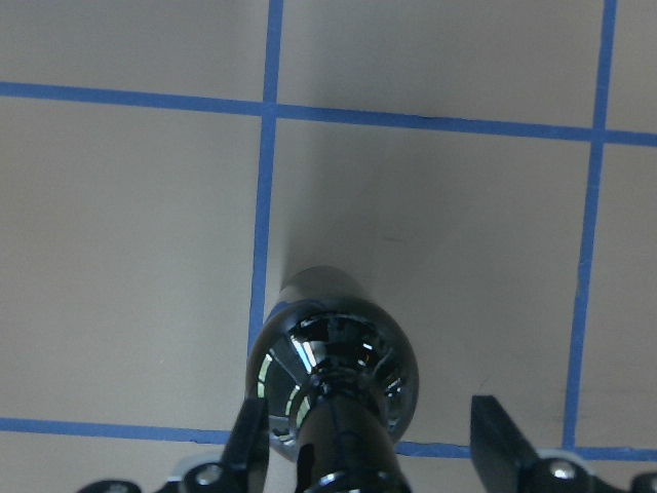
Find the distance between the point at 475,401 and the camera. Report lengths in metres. 0.150
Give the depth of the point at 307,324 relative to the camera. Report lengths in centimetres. 19.0
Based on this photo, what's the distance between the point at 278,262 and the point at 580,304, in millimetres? 228
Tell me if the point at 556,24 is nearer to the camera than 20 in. Yes
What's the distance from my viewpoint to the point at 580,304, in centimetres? 35.6
